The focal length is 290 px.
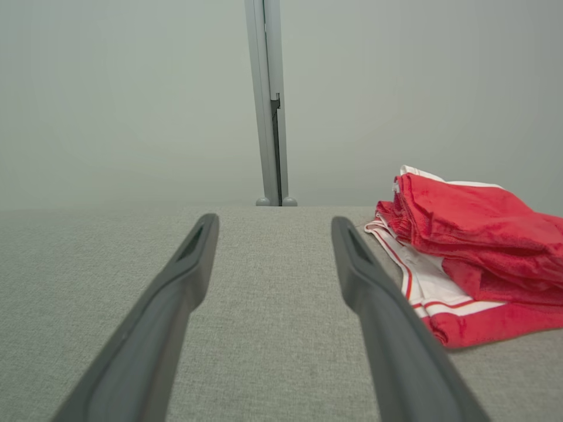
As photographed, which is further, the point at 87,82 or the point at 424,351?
the point at 87,82

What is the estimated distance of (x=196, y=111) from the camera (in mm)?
686

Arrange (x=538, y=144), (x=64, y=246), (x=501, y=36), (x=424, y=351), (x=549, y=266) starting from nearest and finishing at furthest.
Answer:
(x=424, y=351), (x=549, y=266), (x=64, y=246), (x=501, y=36), (x=538, y=144)

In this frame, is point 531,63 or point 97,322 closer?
point 97,322

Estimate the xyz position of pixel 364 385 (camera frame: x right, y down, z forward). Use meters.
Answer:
(0.057, 0.121, 0.200)

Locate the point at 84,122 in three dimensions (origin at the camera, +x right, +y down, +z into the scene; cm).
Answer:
(-52.5, -23.6, 74.4)

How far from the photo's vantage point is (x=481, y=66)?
56.3 centimetres

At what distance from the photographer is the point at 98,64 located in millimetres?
665

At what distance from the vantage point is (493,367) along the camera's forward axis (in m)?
0.206

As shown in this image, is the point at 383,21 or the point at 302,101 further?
the point at 302,101

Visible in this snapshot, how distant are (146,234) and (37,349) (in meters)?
0.183

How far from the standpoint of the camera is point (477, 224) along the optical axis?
23.8 cm

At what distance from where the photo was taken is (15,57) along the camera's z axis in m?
0.683

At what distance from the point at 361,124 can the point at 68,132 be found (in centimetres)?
77.3

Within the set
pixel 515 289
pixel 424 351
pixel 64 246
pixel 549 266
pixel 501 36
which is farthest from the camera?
pixel 501 36

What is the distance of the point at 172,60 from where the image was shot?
2.090ft

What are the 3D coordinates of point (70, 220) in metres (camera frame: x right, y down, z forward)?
(-0.349, 0.015, 0.465)

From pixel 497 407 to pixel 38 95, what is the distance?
1.045m

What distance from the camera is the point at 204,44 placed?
0.612 m

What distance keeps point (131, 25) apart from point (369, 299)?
30.57 inches

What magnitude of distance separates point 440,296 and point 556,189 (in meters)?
0.656

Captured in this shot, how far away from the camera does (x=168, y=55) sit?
63.3 centimetres

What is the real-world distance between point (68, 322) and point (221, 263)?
0.492 feet
